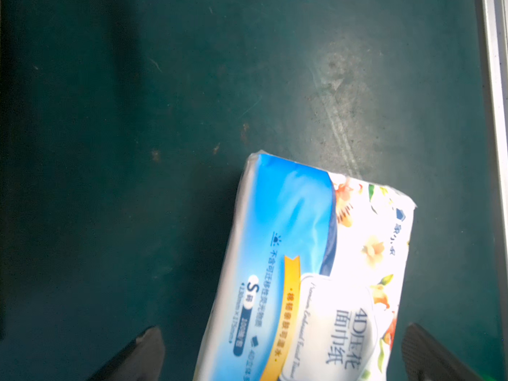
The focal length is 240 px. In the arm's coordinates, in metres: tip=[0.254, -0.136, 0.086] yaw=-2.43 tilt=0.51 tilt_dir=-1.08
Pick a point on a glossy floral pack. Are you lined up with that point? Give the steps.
Glossy floral pack: at (301, 325)
Where the gripper would land: (281, 317)
Error right in the image ≈ 0.008 m
Error up in the image ≈ -0.004 m
Image right, in the arm's axes = (cos(yaw), sin(yaw)) = (cos(-2.43), sin(-2.43)) = (-0.757, -0.653)
Image up, in the arm's axes = (-sin(yaw), cos(yaw)) = (0.653, -0.757)
Move = error right × image right + error up × image up = 0.008 × (-0.757, -0.653) + (-0.004) × (0.653, -0.757) = (-0.009, -0.002) m
New position = tip + move = (0.254, -0.136) + (-0.009, -0.002) = (0.245, -0.138) m
Length of the move = √((-0.009)² + (-0.002)²) = 0.009 m
Lined up (within 0.02 m)? 0.009 < 0.02, so yes
